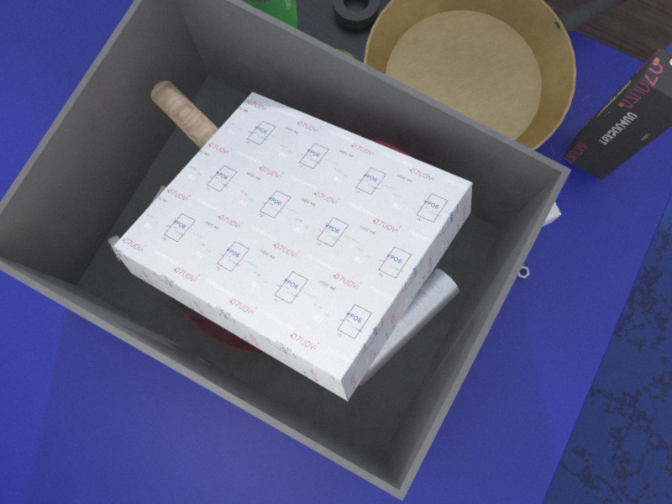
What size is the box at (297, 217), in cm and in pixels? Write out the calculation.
Real size ≈ 19.9 cm
Endpoints: (231, 332), (349, 131)
Size in the image = √((349 - 231)² + (332 - 131)²) = 233 px
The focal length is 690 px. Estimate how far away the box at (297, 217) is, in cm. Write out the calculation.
Distance = focal length × real size / size in the image = 690 × 19.9 / 233 = 58.9 cm
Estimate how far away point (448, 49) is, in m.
0.826
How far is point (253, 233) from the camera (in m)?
0.555
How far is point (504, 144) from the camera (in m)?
0.580
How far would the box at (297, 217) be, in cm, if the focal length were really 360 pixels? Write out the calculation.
Distance = focal length × real size / size in the image = 360 × 19.9 / 233 = 30.7 cm
